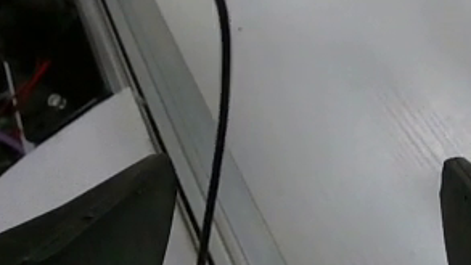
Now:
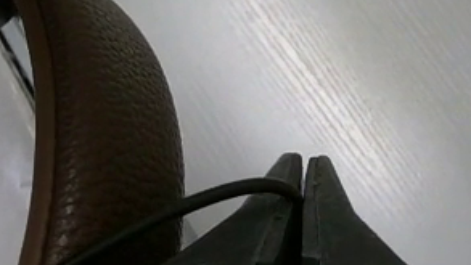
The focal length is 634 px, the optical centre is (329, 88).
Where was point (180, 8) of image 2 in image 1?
[281, 48]
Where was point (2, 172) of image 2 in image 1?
hidden
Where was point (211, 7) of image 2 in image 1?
[308, 44]
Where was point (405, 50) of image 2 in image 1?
out of view
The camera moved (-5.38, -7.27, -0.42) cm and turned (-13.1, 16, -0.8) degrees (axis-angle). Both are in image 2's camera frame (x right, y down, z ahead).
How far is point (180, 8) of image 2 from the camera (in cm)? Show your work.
Match in image 1: (281, 48)
Lens distortion: small
Without the rotation = (281, 48) rotated by (13.1, -16, 0.8) degrees = (89, -113)
Parallax in y = -113 − 8 = -121 px
Pixels from centre = -113 − 88 = -201 px
Depth = (focal length × move down − pixels from centre × move ahead) ÷ parallax = (634 × (-7.27) − (-201) × (-0.42)) ÷ (-121) = (-4609.18 − 84.42) ÷ (-121) = -4693.6 ÷ (-121) = 38.8 cm
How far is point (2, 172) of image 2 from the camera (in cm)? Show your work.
Match in image 1: hidden, so can't triangulate
Depth by eye ≈ 35.9 cm
